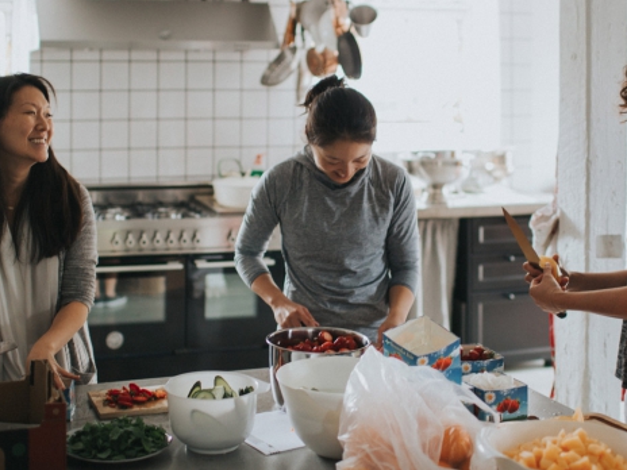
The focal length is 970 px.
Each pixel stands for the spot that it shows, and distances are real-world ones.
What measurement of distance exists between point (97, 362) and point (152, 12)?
1614mm

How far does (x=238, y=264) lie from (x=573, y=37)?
1.27 m

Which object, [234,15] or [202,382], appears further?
[234,15]

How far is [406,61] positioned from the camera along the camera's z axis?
5564 mm

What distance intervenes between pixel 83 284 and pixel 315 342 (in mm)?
620

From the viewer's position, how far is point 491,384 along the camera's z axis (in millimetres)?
1919

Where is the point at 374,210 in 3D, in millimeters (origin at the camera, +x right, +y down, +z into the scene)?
(165, -67, 2594)

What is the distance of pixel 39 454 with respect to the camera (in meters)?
1.64

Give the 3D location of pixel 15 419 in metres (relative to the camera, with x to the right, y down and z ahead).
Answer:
(-0.53, 0.33, 1.77)

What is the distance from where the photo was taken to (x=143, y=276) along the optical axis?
14.2 feet

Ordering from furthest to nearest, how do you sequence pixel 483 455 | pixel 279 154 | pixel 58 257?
pixel 279 154 → pixel 58 257 → pixel 483 455

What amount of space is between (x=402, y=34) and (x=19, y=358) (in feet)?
12.2

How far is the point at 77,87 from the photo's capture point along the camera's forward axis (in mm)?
4833

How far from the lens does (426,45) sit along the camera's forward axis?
5.56 meters

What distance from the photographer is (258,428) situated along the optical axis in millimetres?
1964

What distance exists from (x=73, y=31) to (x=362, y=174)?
2302 mm

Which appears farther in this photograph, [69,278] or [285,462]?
[69,278]

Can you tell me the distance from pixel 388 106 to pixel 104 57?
1641 mm

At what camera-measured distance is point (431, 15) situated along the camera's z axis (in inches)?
217

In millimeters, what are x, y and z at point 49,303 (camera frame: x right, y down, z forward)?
(-623, 161, 2326)

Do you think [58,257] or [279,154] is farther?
[279,154]

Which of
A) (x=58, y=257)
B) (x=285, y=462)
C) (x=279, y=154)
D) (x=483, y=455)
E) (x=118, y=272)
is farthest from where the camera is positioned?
(x=279, y=154)

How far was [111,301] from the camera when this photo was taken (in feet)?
14.1
